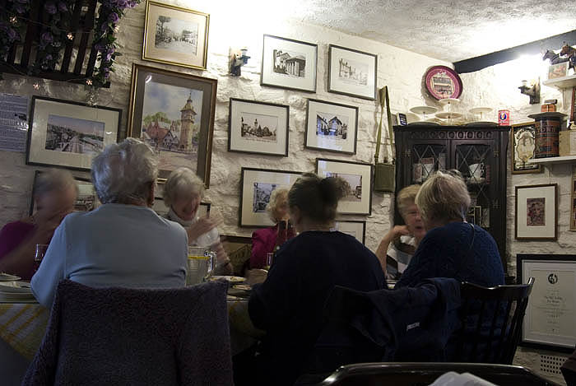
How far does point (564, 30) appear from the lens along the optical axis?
4.89 meters

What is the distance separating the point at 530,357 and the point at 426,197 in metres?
3.01

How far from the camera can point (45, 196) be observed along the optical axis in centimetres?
279

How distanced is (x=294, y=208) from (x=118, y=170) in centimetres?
78

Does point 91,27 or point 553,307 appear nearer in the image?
point 91,27

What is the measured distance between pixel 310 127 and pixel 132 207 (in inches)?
131

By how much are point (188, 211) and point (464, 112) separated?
135 inches

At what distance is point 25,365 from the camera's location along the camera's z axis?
65.8 inches

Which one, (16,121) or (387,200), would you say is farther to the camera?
(387,200)

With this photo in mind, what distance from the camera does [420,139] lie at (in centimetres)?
526

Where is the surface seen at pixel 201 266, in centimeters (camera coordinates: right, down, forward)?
(-32, 27, 198)

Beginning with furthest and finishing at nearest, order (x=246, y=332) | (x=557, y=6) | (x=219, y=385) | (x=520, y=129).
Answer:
(x=520, y=129) > (x=557, y=6) > (x=246, y=332) > (x=219, y=385)

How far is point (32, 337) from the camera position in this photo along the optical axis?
1571 millimetres

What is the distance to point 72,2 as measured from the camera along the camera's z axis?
3.51 metres

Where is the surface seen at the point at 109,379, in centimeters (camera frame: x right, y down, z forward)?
(-41, 43, 124)

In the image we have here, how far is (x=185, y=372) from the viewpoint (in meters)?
1.30

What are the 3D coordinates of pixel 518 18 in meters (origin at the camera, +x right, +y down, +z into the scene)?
(2.00, -1.51, 4.63)

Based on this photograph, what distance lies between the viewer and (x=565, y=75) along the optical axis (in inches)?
191

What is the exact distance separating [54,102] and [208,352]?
3.06m

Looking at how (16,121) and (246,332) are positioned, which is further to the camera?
(16,121)

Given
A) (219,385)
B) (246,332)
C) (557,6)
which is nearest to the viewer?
(219,385)

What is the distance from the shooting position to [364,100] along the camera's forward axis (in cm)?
518

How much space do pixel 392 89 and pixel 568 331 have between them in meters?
2.69
